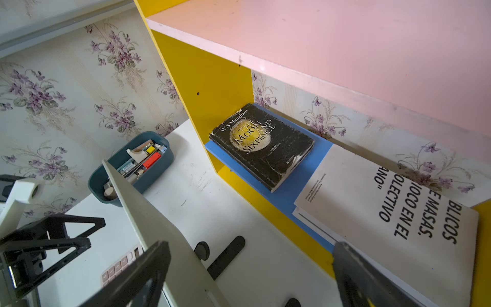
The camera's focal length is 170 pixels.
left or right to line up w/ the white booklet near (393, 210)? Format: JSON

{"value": "right"}

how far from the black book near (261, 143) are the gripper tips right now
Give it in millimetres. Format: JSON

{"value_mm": 324}

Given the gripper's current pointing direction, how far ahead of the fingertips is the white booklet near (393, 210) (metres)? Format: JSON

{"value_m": 0.144}

